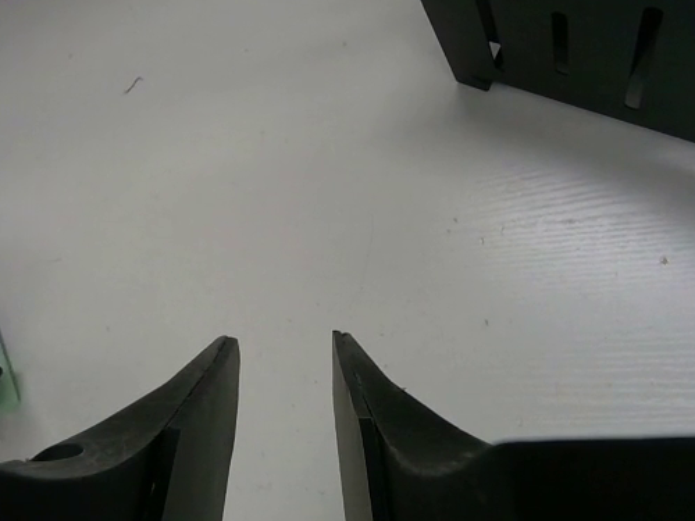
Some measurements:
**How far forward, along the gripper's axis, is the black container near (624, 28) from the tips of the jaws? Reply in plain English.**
The forward distance from the fingertips along the approach axis to the black container near (624, 28) is 10.4 cm.

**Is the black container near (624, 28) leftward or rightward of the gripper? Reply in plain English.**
The black container near (624, 28) lies to the gripper's right.

